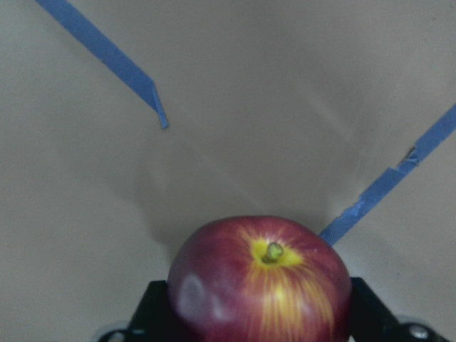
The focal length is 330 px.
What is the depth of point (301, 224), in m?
0.17
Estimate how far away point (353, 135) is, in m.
0.16
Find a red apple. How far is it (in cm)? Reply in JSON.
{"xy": [252, 278], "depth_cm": 12.4}
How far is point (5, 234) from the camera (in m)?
0.17
